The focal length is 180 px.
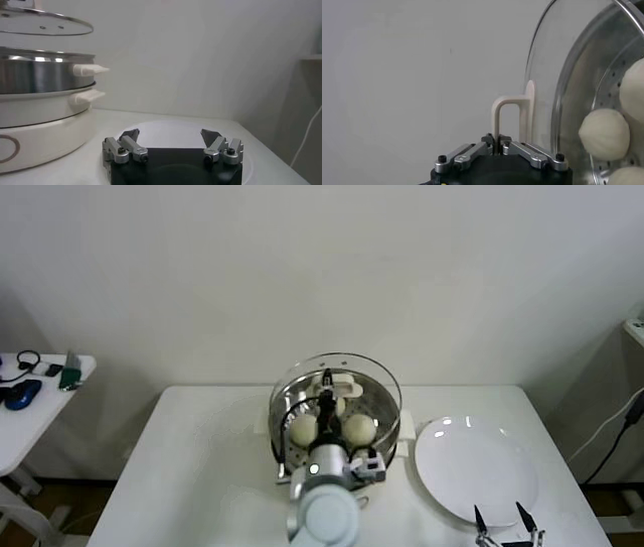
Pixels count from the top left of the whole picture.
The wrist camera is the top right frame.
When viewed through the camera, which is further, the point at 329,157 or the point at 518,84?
the point at 329,157

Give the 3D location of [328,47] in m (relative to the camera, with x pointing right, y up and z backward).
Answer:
(-0.443, 0.128, -0.516)

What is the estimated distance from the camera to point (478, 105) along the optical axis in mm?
489

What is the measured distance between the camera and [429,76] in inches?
19.56

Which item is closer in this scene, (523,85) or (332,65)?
(523,85)

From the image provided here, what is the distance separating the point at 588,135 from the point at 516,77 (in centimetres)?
25.1

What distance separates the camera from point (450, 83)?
1.614 ft

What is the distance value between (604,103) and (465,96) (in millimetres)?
321

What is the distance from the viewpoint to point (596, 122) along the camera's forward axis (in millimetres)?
258

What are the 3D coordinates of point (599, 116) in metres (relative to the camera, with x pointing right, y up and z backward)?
(0.175, -0.036, -0.260)

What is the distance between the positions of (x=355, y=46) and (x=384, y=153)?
319 mm

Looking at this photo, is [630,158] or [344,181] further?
[344,181]

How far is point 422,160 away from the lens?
0.506 m

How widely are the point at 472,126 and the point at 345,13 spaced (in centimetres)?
47.9

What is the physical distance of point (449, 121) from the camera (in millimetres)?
496

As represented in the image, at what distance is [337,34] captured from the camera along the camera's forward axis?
20.21 inches

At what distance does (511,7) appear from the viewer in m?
0.470
